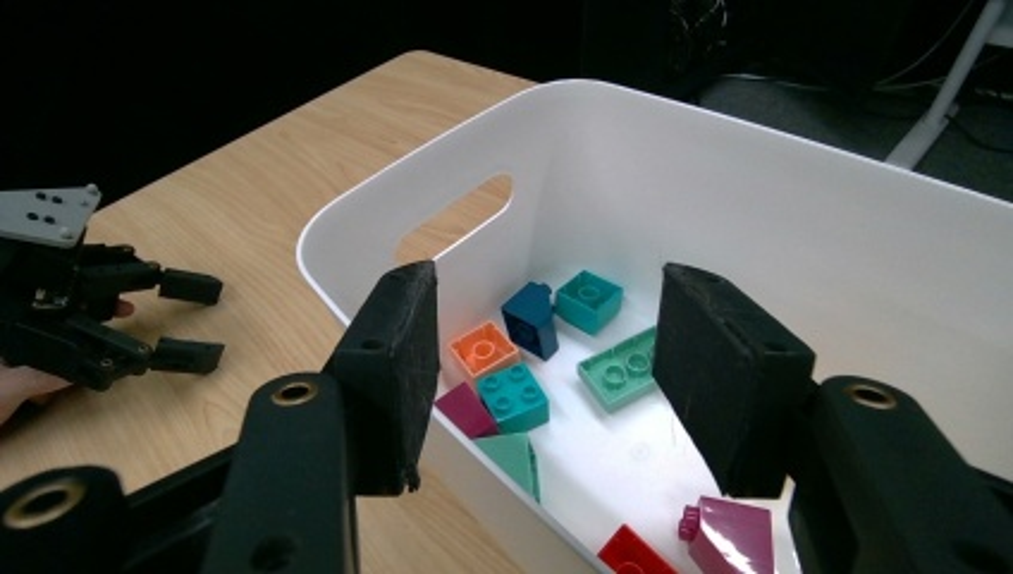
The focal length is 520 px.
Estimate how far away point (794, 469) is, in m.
0.074
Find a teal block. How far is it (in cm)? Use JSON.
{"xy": [617, 376], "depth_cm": 30.1}
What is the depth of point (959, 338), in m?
0.202
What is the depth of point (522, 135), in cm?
28.2
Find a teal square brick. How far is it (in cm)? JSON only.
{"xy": [512, 393], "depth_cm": 28.7}
